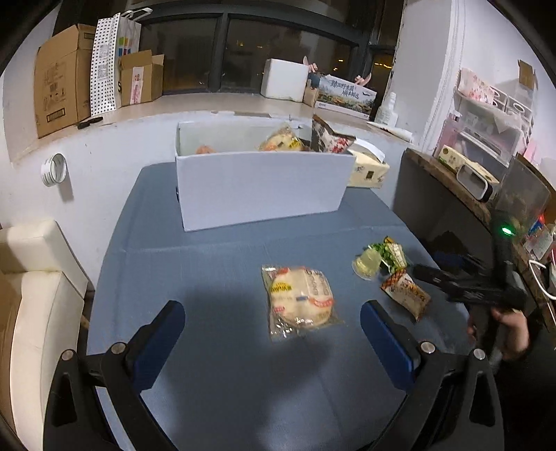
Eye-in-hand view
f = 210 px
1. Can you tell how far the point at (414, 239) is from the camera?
38.6 cm
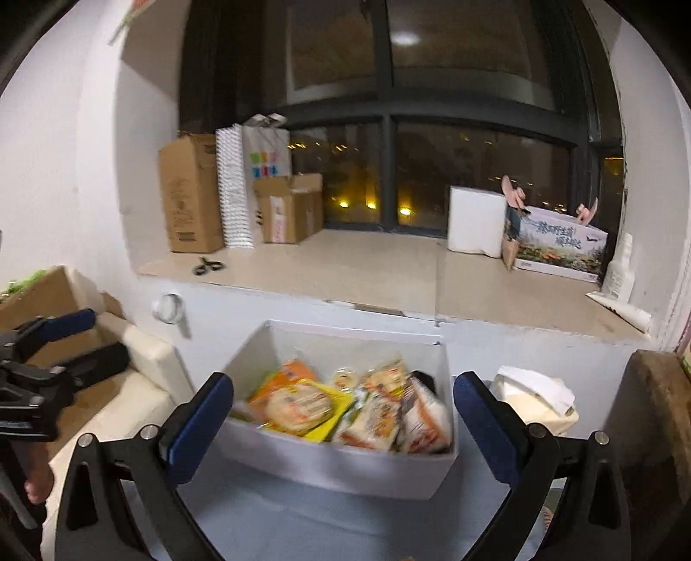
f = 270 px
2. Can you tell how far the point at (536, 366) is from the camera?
36.7 cm
